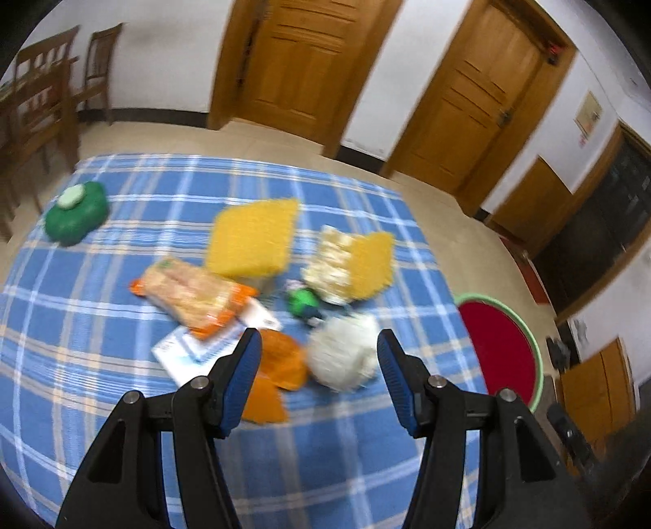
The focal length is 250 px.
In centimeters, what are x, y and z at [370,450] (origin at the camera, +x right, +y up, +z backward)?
(3.8, -14.2, -15.6)

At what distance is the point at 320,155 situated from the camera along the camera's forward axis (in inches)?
65.50

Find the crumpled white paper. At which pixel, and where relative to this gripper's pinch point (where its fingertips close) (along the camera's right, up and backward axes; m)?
(341,354), offset (0.012, -0.014, -0.008)

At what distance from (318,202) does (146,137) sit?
176.2cm

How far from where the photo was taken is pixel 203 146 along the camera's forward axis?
133.9 centimetres

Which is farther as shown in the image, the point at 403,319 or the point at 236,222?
the point at 403,319

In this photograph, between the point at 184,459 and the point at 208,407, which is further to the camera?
the point at 208,407

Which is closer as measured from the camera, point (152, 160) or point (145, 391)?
point (145, 391)

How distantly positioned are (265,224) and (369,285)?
0.10m

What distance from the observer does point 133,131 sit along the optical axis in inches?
49.73

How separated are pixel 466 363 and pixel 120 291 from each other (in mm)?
359

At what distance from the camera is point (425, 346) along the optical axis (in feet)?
0.77

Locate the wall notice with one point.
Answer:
(587, 118)

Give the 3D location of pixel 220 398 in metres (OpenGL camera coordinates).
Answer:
(-0.032, -0.041, -0.067)

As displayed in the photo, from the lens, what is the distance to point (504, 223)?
194.3 centimetres

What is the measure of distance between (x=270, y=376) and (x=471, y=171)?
242.8 centimetres

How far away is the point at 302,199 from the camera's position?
1.056 feet

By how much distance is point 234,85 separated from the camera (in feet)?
4.62

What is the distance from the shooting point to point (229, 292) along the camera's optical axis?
16.4cm
